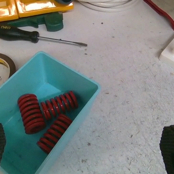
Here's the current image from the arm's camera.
Hey, is the hand aimed at the teal bin @ (66, 66) to within about 3 centimetres? Yes or no? no
Would the teal bin @ (66, 66) remain out ahead of the end effector after it moves 7 centimetres forward? Yes or no? yes
